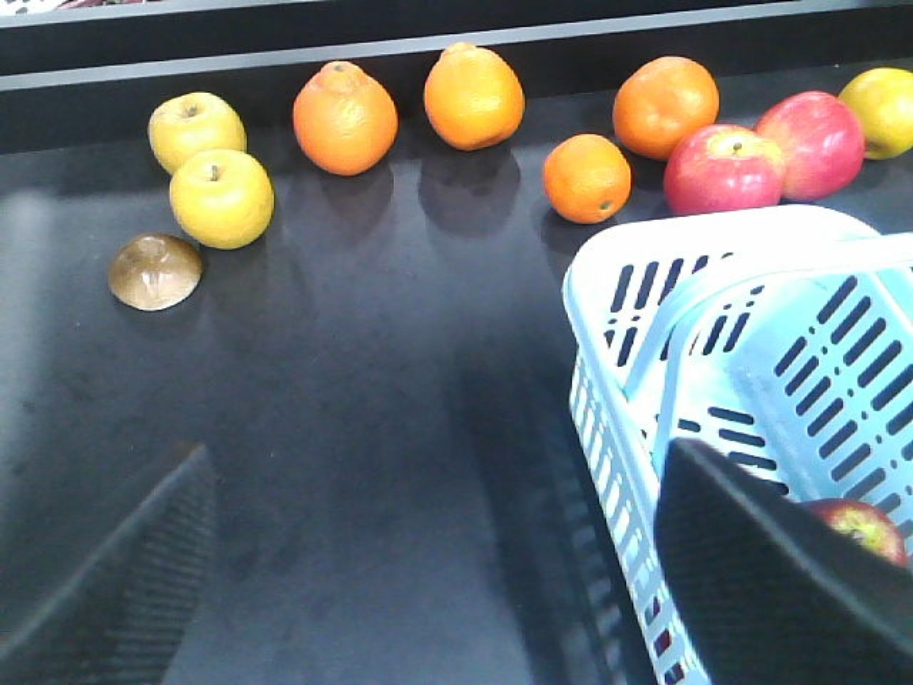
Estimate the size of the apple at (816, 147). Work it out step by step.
Physical span ~ 8.9 cm
Endpoints: (794, 94), (835, 190)
Span in pixels = sqrt((835 - 794)**2 + (190 - 94)**2) = 104 px
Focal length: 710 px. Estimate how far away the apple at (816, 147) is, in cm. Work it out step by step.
Distance from the camera = focal length * physical span / span in pixels = 710 * 8.9 / 104 = 60.8 cm
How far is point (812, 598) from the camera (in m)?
0.077
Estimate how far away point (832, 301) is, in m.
0.467
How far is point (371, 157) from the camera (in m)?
0.645
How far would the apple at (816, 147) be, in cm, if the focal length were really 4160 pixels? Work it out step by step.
Distance from the camera = focal length * physical span / span in pixels = 4160 * 8.9 / 104 = 356.0 cm
